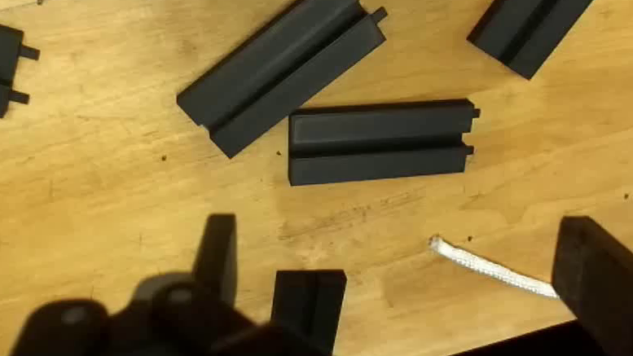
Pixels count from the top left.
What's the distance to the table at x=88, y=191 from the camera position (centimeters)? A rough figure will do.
47
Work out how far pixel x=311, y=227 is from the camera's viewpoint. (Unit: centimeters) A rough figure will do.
54
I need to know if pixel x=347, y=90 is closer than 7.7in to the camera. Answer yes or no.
no
